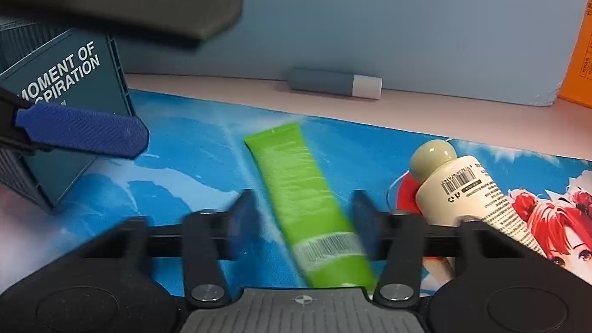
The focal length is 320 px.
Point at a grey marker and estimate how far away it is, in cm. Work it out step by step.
Location: (307, 80)
Endpoints: (288, 77), (381, 88)
Apparent size = √((381 - 288)² + (88 - 77)²) = 94 px
Real size ≈ 7.7 cm
Depth = focal length · real size / apparent size = 320 · 7.7 / 94 = 26.2 cm
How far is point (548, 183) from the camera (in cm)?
16.9
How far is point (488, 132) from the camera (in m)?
0.218
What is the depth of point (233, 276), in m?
0.133
